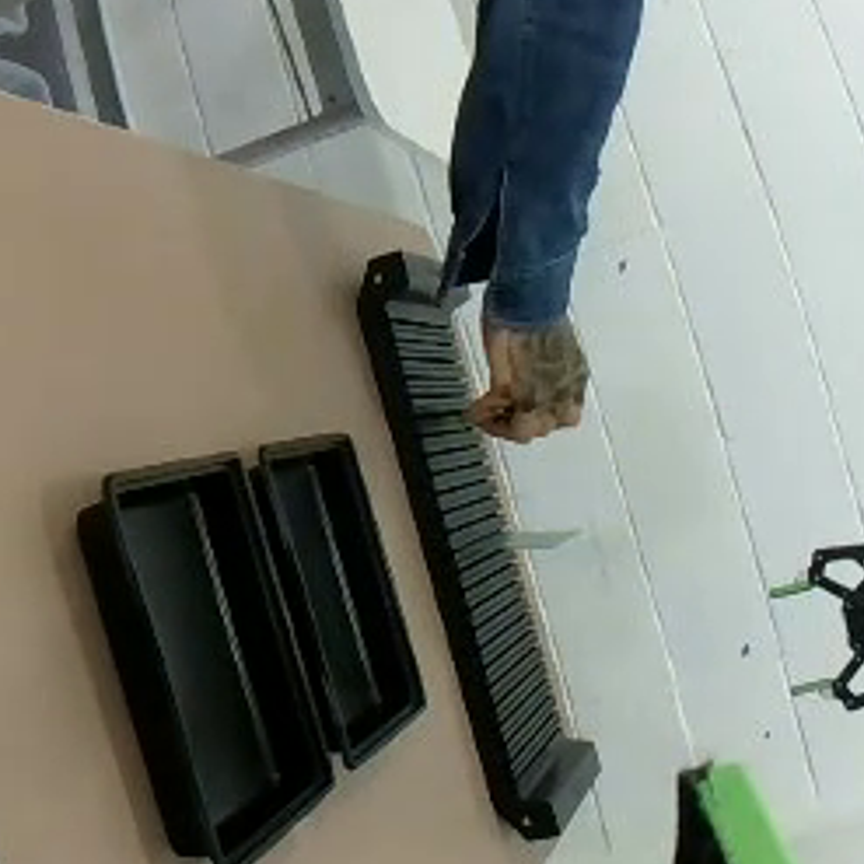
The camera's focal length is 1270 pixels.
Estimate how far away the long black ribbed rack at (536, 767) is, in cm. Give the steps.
Actual size ≈ 48.2 cm
Opposite edges: (376, 259), (562, 831)
Size in the image = √((562 - 376)² + (831 - 259)²) = 601 px
Depth = focal length · actual size / size in the image = 1270 · 48.2 / 601 = 101.9 cm
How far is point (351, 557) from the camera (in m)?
0.81
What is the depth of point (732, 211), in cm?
199.8
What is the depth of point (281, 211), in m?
0.90
